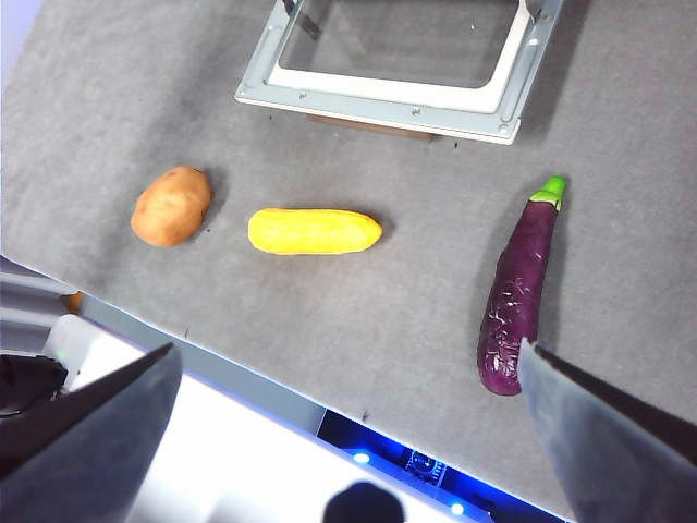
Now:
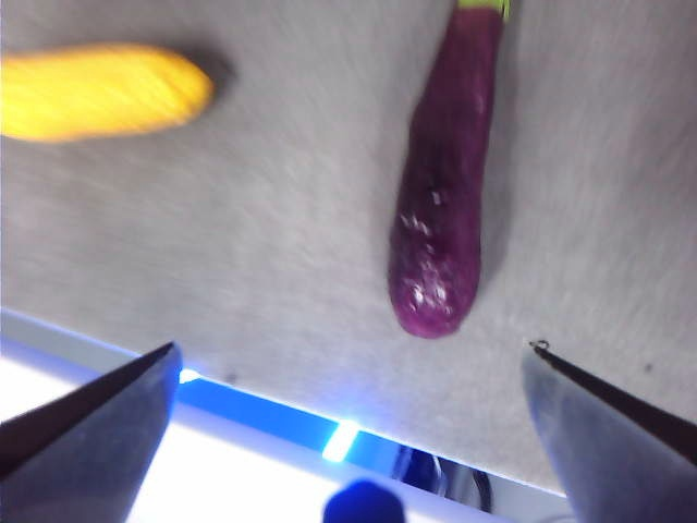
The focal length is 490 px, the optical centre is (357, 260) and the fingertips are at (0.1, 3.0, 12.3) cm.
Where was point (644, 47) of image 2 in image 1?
[642, 235]
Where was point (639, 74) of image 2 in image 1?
[640, 249]
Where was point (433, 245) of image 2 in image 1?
[507, 331]
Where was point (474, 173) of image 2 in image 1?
[535, 292]
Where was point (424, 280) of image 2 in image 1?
[500, 352]
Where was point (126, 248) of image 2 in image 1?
[311, 324]
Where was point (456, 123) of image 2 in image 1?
[524, 263]
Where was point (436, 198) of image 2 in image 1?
[510, 302]
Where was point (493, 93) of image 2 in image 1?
[548, 250]
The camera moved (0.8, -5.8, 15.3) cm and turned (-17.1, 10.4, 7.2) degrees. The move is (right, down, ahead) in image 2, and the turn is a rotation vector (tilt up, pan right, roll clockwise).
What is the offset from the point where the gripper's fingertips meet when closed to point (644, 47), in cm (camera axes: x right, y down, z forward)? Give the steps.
Match in image 1: (642, 235)
Lens distortion: small
Without the rotation = (642, 235) rotated by (17.1, -10.4, -7.2) degrees = (534, 60)
Disparity in x = 534 - 644 = -110 px
Pixels from centre = 534 - 357 = 177 px
Depth = (focal length * move right - pixels from centre * move ahead) / disparity = (490 * 0.8 - 177 * 15.3) / (-110) = (392 - 2708.1) / (-110) = -2316.1 / (-110) = 21.1 cm
Right of the camera = (x - centre x) * depth / focal length = (644 - 357) * 21.1 / 490 = 12.4 cm
Down from the camera = (y - centre y) * depth / focal length = (47 - 260) * 21.1 / 490 = -9.2 cm
Offset = (right, down, depth) - fingertips = (12.4, -9.2, 21.1) - (0.1, 3.0, 12.3) = (12.3, -12.2, 8.8) cm
Between the fingers? no
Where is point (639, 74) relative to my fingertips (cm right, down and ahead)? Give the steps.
Match in image 1: (640, 249)
Lens distortion: small
Without the rotation = (640, 249) rotated by (17.1, -10.4, -7.2) degrees = (532, 74)
Disparity in x = 532 - 639 = -107 px
Pixels from centre = 532 - 357 = 175 px
Depth = (focal length * move right - pixels from centre * move ahead) / disparity = (490 * 0.8 - 175 * 15.3) / (-107) = (392 - 2677.5) / (-107) = -2285.5 / (-107) = 21.4 cm
Right of the camera = (x - centre x) * depth / focal length = (639 - 357) * 21.4 / 490 = 12.3 cm
Down from the camera = (y - centre y) * depth / focal length = (74 - 260) * 21.4 / 490 = -8.1 cm
Offset = (right, down, depth) - fingertips = (12.3, -8.1, 21.4) - (0.1, 3.0, 12.3) = (12.2, -11.1, 9.1) cm
Between the fingers? no
